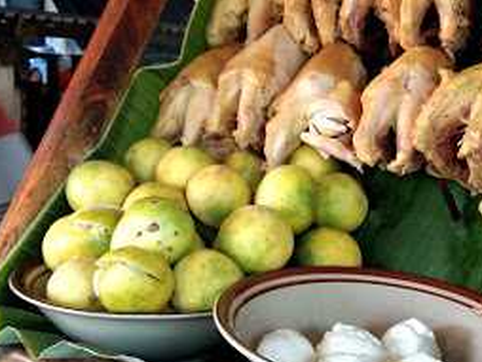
Of the point at 93,281 and the point at 279,52, the camera is farther from the point at 279,52.
Taking depth into account, the white ceramic bowl at 374,315 and the yellow-green citrus fruit at 156,228 are 16 cm apart.
The distance from the point at 279,52 to the point at 152,158 is 13 cm.
